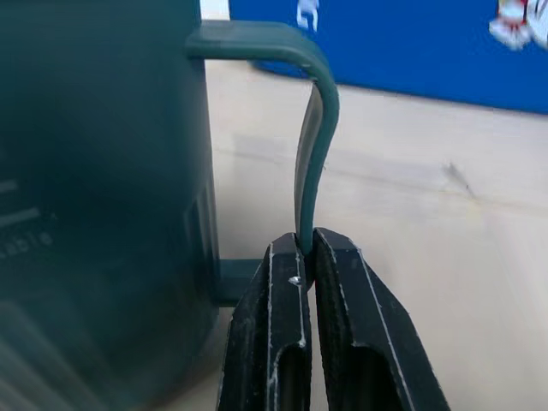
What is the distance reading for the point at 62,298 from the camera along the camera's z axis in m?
0.065

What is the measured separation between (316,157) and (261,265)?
0.090 feet

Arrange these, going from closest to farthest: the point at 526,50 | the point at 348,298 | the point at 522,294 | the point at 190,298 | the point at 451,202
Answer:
1. the point at 348,298
2. the point at 190,298
3. the point at 522,294
4. the point at 451,202
5. the point at 526,50

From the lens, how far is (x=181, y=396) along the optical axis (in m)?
0.099

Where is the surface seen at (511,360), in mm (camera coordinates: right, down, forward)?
(78, 50, 107)

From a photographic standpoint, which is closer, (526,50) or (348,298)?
(348,298)

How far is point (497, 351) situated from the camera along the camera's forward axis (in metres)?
0.110

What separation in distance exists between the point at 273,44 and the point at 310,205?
0.037 m

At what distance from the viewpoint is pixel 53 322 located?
0.066m

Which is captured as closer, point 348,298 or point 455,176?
point 348,298

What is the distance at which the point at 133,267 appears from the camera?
7.0 centimetres

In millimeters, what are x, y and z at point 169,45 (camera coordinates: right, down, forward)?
(-18, -29, 61)

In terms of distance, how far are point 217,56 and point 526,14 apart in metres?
0.252

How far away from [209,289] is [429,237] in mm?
104

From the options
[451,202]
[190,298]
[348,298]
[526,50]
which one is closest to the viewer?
[348,298]

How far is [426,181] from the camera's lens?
0.183m

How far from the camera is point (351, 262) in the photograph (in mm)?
73

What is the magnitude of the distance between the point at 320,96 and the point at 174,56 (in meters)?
0.030

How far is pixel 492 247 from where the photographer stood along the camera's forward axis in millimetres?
147

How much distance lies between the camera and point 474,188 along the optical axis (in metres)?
0.180

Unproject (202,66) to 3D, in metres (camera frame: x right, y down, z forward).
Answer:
(-0.015, -0.031, 0.074)

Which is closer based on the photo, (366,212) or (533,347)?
(533,347)

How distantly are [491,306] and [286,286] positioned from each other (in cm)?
9.9
